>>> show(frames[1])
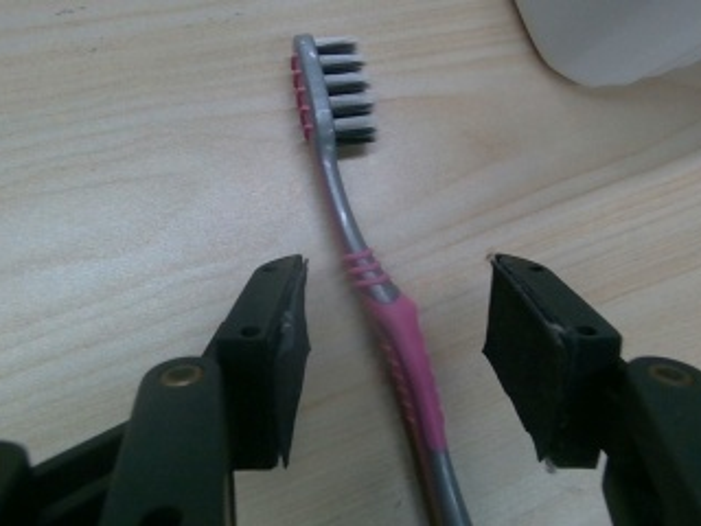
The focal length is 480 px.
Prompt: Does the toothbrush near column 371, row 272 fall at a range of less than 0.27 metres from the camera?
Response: yes

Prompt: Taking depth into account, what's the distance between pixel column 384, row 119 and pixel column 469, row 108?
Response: 0.026 metres

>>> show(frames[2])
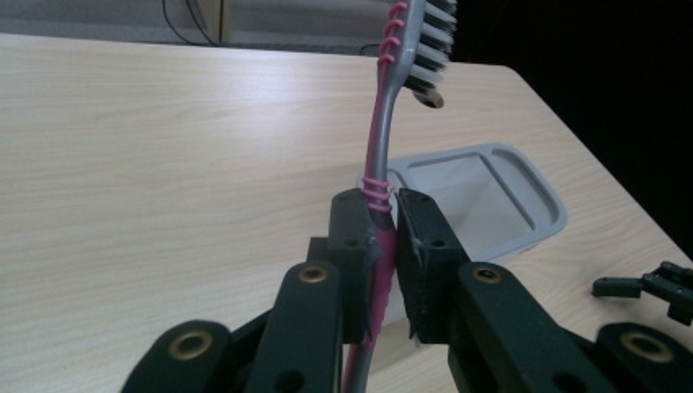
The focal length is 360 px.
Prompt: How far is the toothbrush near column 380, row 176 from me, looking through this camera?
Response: 0.095 metres

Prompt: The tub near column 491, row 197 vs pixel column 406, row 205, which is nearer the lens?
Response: pixel column 406, row 205

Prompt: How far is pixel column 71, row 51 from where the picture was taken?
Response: 0.335 metres

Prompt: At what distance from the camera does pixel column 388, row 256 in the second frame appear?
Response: 0.095 metres

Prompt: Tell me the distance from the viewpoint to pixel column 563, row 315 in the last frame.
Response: 0.338 metres

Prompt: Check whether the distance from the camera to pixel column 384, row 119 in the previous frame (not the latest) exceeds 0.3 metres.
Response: no

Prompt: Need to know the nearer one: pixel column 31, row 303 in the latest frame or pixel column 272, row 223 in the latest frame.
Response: pixel column 31, row 303 in the latest frame

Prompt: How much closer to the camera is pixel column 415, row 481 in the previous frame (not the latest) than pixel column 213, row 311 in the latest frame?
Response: 0.119 metres

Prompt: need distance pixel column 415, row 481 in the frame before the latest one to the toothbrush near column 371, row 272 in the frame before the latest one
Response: 0.056 metres

